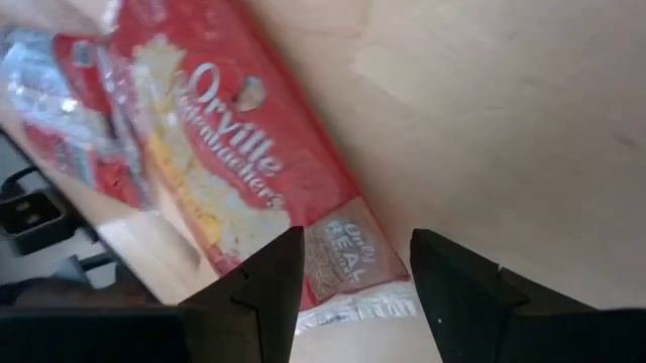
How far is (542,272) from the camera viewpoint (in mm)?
99

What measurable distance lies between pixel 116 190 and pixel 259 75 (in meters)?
0.148

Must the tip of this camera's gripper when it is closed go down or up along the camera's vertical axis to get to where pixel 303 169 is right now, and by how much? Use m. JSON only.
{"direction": "up", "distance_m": 0.023}

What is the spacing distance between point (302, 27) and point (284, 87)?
0.065 ft

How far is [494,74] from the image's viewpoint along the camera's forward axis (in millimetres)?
85

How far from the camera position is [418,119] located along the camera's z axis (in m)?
0.100

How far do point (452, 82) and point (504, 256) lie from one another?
2.26 inches

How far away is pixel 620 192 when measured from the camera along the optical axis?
3.23 inches

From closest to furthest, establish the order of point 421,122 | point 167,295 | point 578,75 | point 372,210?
point 578,75 < point 421,122 < point 372,210 < point 167,295

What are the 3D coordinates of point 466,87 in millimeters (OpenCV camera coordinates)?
(40, -27, 90)

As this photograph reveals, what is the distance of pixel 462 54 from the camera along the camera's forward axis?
87 mm

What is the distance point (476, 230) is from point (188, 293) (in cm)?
19.0

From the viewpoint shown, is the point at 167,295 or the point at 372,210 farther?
the point at 167,295

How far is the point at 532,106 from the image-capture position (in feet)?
0.276

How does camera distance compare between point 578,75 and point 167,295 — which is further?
point 167,295

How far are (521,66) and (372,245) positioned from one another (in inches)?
2.71

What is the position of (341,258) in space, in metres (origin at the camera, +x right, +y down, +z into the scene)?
(0.007, 0.028, 0.120)

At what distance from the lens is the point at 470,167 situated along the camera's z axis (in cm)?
9.8

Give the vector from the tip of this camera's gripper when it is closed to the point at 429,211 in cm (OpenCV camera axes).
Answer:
(2.6, -0.9, 0.1)

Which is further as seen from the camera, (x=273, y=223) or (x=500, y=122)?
(x=273, y=223)

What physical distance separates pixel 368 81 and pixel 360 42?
0.46 inches

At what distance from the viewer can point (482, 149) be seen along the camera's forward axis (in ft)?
0.308

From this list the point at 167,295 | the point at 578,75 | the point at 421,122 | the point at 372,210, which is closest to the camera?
the point at 578,75

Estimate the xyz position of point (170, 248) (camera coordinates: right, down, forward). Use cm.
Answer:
(-9.6, 4.2, 20.6)

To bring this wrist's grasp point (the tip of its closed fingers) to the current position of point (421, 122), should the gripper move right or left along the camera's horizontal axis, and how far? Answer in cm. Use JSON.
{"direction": "right", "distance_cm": 2.0}

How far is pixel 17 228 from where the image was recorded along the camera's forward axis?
0.266m

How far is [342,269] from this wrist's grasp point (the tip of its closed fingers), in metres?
0.019
